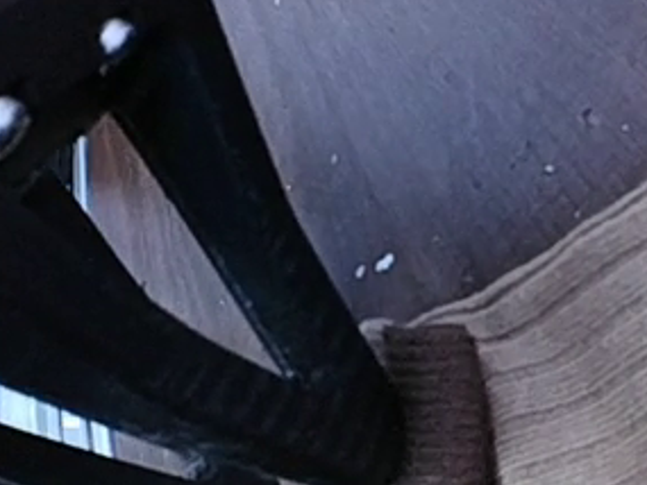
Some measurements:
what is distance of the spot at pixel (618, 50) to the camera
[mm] about 101 mm
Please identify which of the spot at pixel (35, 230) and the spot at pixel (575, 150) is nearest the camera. the spot at pixel (35, 230)
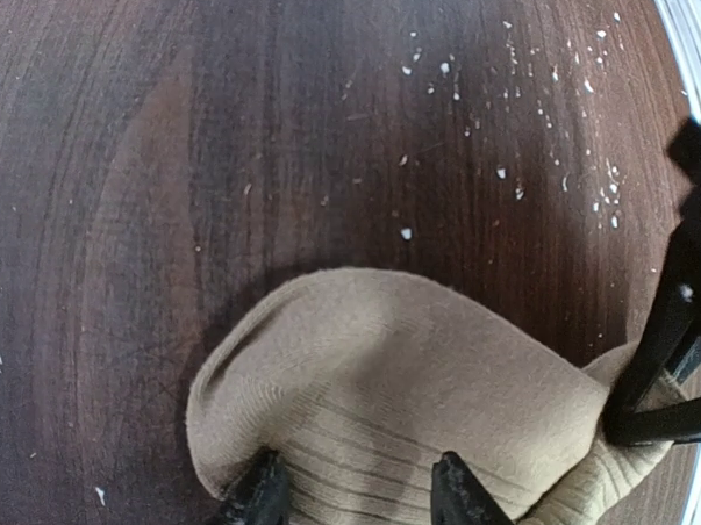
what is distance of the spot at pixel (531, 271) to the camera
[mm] about 122 mm
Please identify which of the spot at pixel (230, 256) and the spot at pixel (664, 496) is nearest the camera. the spot at pixel (230, 256)
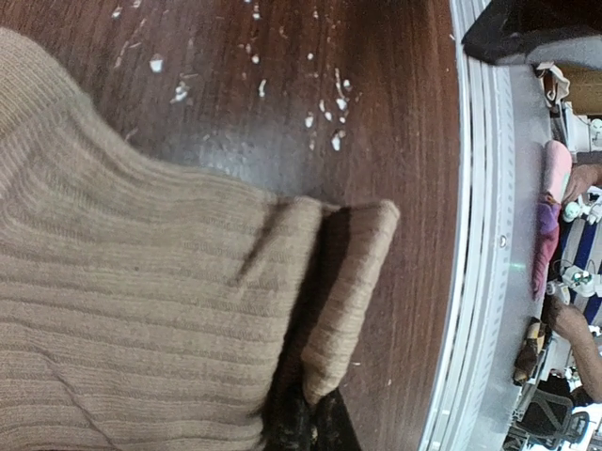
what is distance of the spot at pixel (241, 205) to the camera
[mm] about 78 mm
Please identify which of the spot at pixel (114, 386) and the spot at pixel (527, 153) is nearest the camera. the spot at pixel (114, 386)
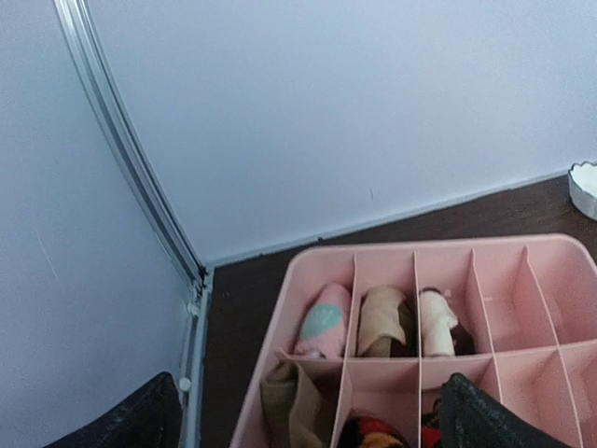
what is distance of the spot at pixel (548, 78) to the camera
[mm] about 373 mm
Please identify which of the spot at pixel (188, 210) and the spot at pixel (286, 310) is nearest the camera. the spot at pixel (286, 310)
